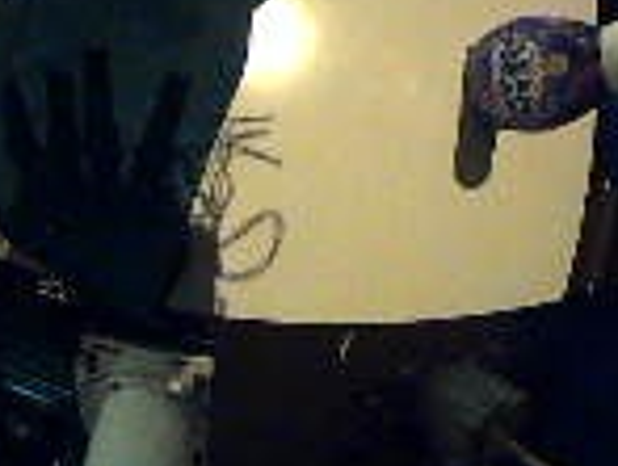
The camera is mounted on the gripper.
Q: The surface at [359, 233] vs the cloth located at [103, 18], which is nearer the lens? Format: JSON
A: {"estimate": "cloth located at [103, 18]"}
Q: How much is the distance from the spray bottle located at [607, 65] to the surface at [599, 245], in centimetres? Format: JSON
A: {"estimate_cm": 129.6}
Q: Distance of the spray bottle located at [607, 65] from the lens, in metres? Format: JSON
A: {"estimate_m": 0.129}
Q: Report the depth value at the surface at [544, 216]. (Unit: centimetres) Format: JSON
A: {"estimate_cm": 34.4}
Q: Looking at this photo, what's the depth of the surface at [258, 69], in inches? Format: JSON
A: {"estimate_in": 8.8}
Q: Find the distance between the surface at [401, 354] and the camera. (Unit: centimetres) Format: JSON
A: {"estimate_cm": 154.7}
